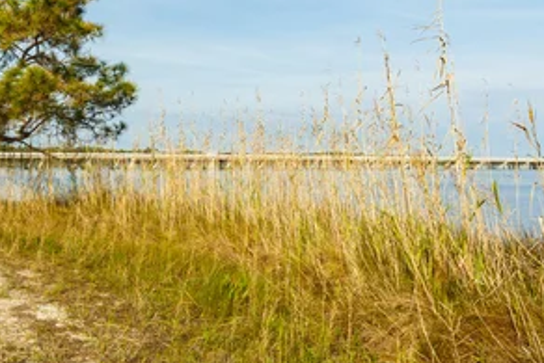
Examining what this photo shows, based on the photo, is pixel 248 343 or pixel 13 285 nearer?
pixel 248 343

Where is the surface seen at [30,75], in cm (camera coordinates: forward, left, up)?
(828, 307, 135)

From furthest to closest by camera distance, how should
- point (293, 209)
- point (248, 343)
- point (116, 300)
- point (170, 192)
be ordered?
point (170, 192) → point (293, 209) → point (116, 300) → point (248, 343)

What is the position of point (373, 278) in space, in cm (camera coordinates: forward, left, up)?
(469, -66, -64)

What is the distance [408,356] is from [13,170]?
8.00 meters

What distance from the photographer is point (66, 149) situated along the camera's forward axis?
10.5 metres

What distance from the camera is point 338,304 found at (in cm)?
455

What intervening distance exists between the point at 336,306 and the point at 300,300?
27 centimetres

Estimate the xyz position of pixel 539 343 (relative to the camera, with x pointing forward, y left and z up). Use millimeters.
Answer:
(3276, -1191, -724)

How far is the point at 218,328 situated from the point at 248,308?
0.41 m

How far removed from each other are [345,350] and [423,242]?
3.82ft

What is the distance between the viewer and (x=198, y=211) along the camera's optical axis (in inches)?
320

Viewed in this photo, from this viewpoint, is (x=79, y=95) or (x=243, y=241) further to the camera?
(x=79, y=95)

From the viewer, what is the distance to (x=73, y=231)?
7.57 metres

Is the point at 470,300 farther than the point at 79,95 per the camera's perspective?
No

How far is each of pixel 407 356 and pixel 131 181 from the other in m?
6.31

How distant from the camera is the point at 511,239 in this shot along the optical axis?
4547 millimetres

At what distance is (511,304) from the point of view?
3.83m

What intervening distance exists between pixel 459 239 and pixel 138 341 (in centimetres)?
219

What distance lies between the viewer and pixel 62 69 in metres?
10.1

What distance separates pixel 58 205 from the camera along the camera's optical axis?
1027cm

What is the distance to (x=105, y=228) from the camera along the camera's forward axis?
769 cm

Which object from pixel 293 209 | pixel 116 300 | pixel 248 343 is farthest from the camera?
pixel 293 209
